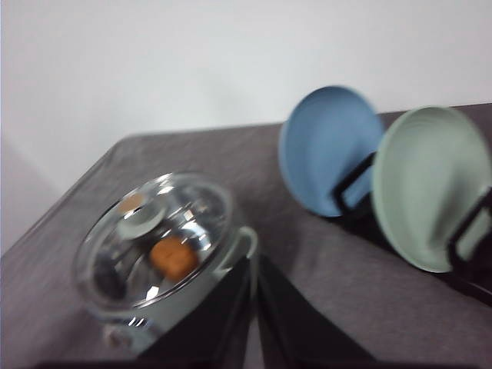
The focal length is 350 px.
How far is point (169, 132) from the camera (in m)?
1.04
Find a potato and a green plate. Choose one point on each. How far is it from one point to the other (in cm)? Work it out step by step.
Potato: pixel (173, 257), depth ~ 49.1 cm
Green plate: pixel (427, 185), depth ~ 44.7 cm
Gap across the image ~ 35.0 cm
Depth gap = 49.1 - 44.7 = 4.4 cm
Distance = sqrt(gap across the image**2 + depth gap**2) = sqrt(35.0**2 + 4.4**2) = 35.3 cm
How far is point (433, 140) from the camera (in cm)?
45.0
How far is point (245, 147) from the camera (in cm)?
83.0
